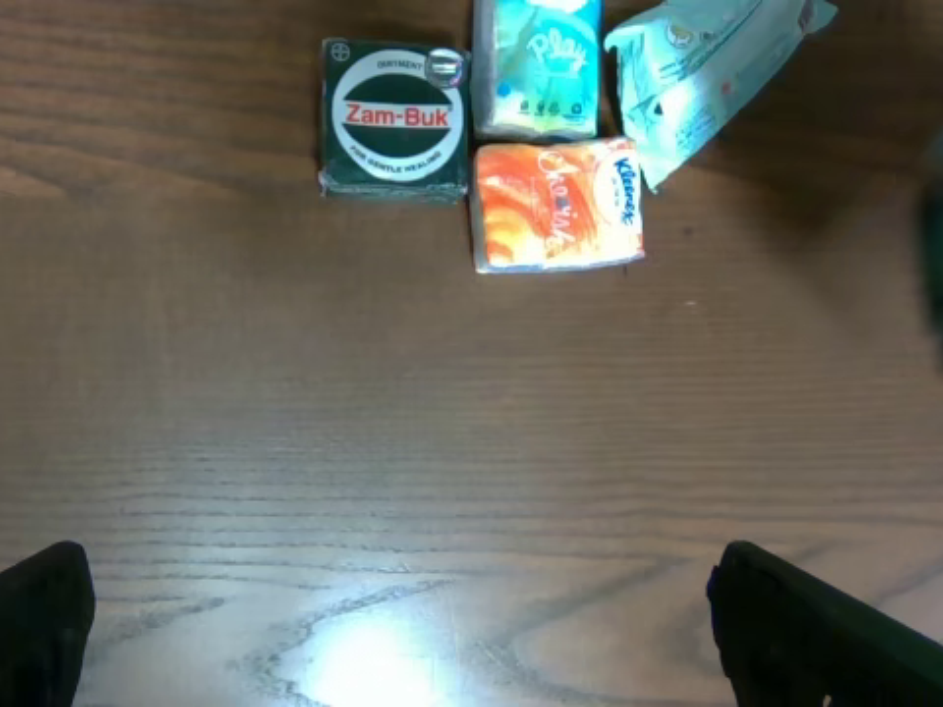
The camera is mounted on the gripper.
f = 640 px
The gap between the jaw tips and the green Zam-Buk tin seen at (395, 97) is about 9 inches.
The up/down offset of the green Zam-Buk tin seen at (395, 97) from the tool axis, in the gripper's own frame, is 2 inches up.
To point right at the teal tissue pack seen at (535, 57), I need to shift 2 inches right and 3 inches up.
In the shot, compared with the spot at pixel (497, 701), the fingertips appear higher.
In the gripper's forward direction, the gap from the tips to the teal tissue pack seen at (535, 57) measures 9 inches.
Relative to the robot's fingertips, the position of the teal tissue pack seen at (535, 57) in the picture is higher.
